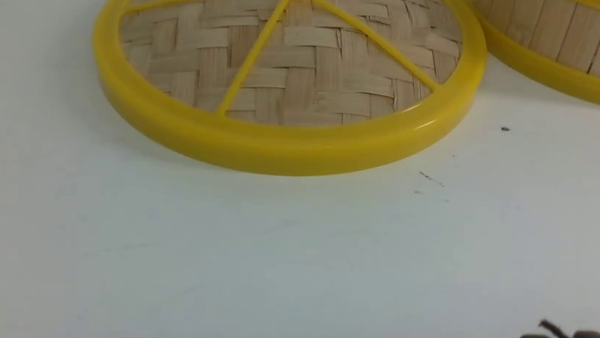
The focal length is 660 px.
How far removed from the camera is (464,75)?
0.36 m

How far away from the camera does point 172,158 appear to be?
32.5 centimetres

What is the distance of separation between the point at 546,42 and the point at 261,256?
0.699 feet

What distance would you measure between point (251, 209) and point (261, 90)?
65mm

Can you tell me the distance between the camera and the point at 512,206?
0.31 m

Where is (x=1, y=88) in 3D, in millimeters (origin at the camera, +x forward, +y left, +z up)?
(363, 161, 43)

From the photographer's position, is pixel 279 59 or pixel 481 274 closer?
pixel 481 274

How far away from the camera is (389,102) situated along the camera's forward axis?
33.5 centimetres

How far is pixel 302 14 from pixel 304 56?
31mm

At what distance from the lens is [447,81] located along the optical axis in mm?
353

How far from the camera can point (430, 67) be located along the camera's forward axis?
35.7 cm

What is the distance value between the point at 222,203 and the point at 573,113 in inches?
7.94

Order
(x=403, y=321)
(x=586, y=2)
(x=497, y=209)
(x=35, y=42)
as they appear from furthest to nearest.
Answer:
(x=35, y=42), (x=586, y=2), (x=497, y=209), (x=403, y=321)

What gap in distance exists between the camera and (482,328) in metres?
0.25

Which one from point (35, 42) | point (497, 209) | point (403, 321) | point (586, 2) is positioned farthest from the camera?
point (35, 42)

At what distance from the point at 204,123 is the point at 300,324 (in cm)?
11.4

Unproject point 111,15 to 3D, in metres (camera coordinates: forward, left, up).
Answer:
(0.387, 0.108, 0.087)

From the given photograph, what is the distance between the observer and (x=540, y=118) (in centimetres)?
36.2

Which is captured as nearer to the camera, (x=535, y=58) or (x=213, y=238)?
(x=213, y=238)

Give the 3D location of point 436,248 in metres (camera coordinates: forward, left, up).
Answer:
(0.285, -0.059, -0.035)

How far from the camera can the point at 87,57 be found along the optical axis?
15.34 inches

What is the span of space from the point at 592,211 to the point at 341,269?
125 mm

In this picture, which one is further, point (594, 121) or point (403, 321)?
point (594, 121)
